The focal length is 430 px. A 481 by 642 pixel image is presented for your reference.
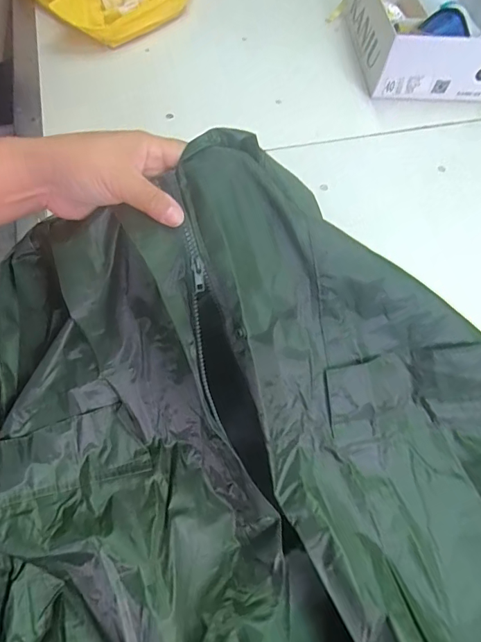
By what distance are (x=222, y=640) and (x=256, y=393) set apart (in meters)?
0.20

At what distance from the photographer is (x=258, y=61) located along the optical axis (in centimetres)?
126.1

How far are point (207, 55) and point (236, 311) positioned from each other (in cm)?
110.1

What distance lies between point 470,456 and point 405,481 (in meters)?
0.07

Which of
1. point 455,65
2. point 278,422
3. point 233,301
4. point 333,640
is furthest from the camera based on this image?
point 455,65

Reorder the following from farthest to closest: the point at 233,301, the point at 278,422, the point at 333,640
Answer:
the point at 333,640
the point at 278,422
the point at 233,301

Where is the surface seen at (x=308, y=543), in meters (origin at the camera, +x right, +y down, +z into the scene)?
(0.055, 0.188, 0.386)

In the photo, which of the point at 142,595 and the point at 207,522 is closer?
the point at 142,595

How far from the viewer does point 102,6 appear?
995 mm

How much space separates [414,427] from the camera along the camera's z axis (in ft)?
1.37

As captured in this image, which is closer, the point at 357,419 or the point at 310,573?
the point at 357,419

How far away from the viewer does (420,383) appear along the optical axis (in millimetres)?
409

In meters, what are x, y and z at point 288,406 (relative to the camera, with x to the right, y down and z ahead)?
(0.040, 0.073, 0.383)

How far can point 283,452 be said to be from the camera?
0.39 m

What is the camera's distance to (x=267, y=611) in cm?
36.3

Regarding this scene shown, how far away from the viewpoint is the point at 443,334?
15.47 inches

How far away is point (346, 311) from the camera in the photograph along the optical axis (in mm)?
377

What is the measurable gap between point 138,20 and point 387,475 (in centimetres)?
104.2

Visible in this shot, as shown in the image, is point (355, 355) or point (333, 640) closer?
point (355, 355)

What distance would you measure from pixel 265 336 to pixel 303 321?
0.04 m

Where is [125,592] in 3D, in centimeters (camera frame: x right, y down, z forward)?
(-9.7, 22.5, 36.4)

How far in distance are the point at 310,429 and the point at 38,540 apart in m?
0.25

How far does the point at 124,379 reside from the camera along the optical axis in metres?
0.39
